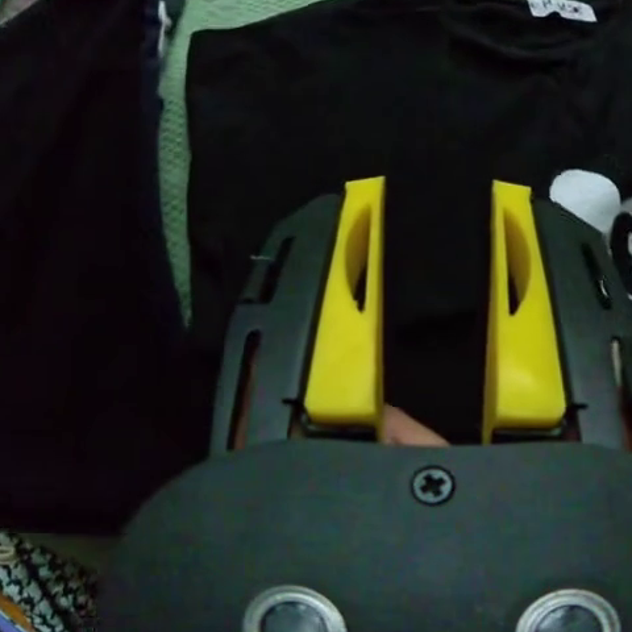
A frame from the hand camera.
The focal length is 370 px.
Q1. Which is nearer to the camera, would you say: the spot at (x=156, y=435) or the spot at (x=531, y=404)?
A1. spot at (x=531, y=404)

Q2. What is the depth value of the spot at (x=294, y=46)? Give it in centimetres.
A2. 18.7

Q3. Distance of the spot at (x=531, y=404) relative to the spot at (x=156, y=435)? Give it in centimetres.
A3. 16.1

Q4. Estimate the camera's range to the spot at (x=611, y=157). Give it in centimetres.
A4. 14.6

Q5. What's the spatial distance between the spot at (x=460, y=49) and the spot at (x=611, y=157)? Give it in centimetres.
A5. 11.4

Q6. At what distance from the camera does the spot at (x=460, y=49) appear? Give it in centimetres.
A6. 16.6

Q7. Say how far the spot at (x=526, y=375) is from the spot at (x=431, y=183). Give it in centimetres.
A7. 13.5

